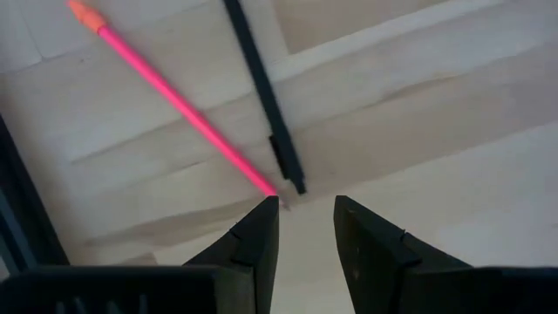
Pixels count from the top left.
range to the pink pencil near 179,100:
178 millimeters
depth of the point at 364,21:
172 millimeters
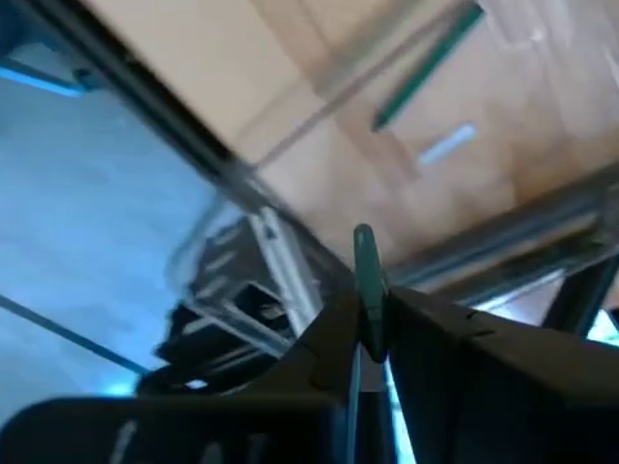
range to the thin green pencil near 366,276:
101 millimeters
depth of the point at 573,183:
292 millimeters
